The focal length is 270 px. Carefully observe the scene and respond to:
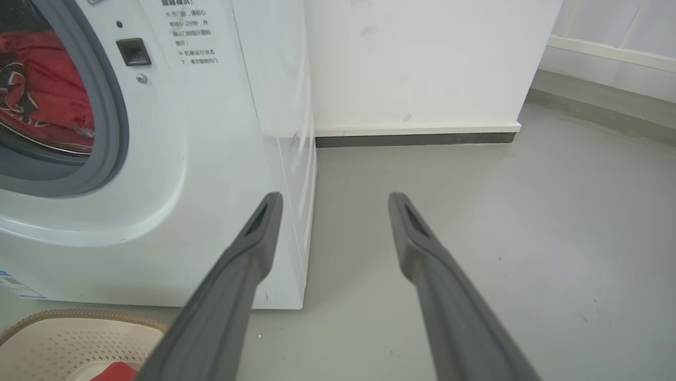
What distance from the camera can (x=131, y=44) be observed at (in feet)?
0.711

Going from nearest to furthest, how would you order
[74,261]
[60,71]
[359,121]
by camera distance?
1. [60,71]
2. [74,261]
3. [359,121]

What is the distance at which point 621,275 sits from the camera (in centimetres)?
56.5

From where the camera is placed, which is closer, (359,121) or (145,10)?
(145,10)

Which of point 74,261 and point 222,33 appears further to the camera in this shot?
point 74,261

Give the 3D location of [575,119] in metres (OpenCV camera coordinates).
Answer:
(0.934, -0.279, 1.051)

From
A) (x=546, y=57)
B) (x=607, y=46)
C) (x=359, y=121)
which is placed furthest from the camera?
(x=546, y=57)

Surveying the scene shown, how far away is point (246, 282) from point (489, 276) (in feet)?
2.082

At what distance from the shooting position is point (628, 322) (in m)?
0.492

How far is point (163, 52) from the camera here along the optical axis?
0.205 m

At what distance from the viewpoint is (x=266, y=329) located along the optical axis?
20.28 inches

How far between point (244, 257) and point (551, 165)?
40.95 inches

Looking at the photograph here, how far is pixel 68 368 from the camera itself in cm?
43.7

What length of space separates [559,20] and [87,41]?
155.4 cm

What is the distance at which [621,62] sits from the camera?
1.071 meters

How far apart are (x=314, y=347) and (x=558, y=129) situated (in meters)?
1.120

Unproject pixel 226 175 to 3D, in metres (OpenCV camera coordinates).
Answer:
(-0.120, -0.017, 0.287)

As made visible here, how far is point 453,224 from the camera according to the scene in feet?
2.273

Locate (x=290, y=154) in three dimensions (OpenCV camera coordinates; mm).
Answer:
(-70, -53, 391)

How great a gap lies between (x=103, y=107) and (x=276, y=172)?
180 mm

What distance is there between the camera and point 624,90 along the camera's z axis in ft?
3.595

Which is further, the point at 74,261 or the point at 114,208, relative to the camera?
the point at 74,261

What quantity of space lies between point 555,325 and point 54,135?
0.884 meters
